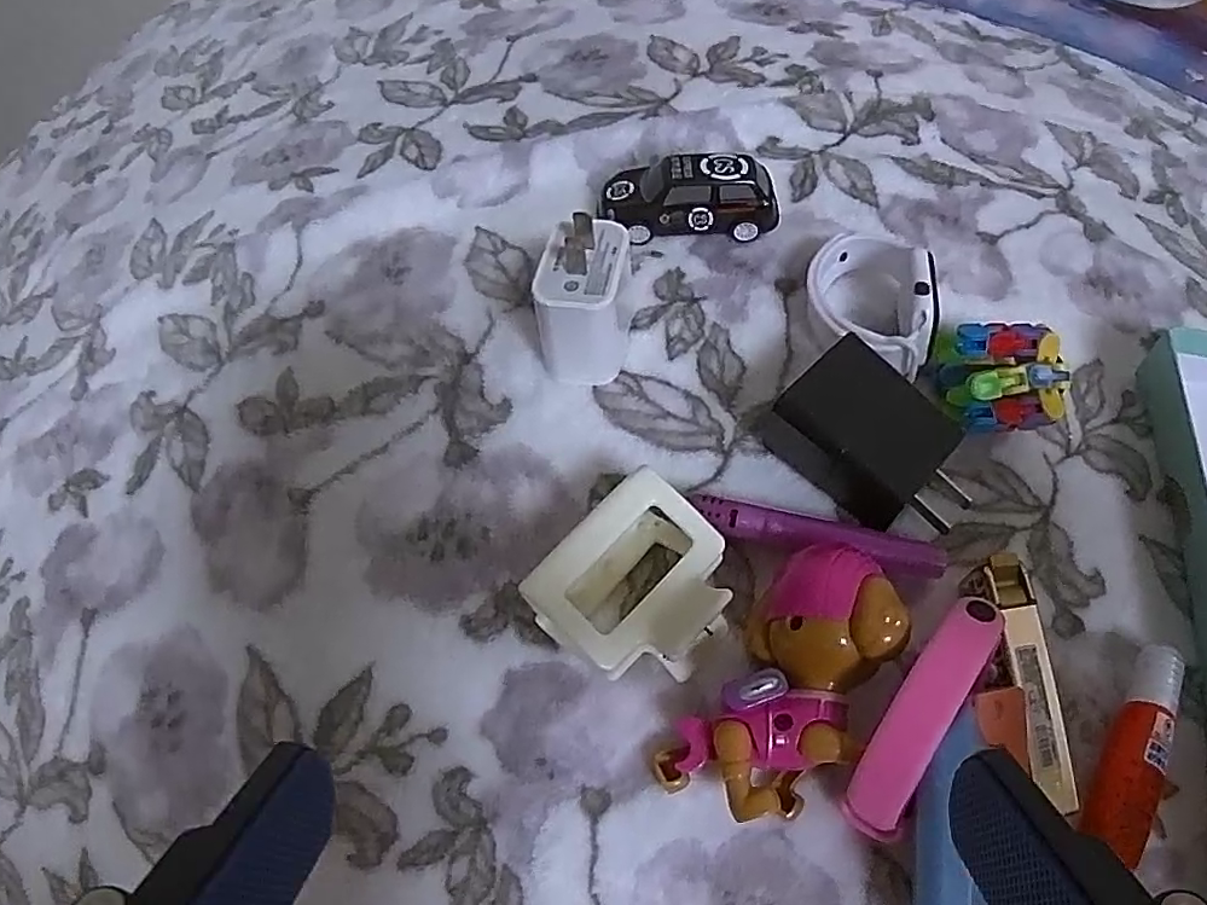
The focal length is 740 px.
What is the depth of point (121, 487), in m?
0.251
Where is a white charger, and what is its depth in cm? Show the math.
Pixel: (585, 260)
Opposite edges: (533, 298), (623, 299)
Apparent span = √((623 − 533)² + (299 − 298)²) = 90 px
Actual span ≈ 2.9 cm
Distance from the camera = focal length × actual span ÷ apparent span = 740 × 2.9 ÷ 90 = 23.8 cm
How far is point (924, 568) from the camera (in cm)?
21.2
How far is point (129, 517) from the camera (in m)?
0.244
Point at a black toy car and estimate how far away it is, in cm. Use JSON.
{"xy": [685, 195], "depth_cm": 26.8}
